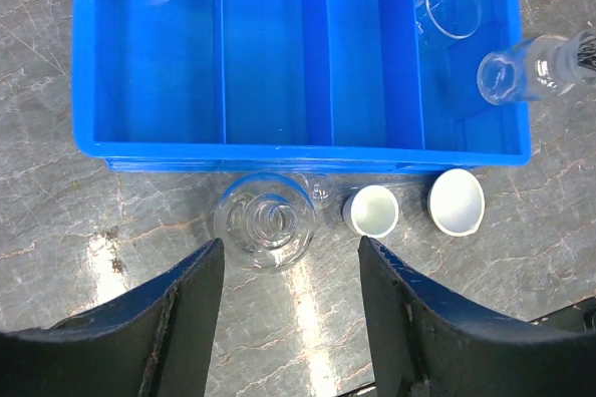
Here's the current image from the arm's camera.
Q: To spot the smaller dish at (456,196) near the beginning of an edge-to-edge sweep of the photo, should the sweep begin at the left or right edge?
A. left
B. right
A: B.
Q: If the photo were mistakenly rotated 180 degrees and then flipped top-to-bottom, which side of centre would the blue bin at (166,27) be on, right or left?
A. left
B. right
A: B.
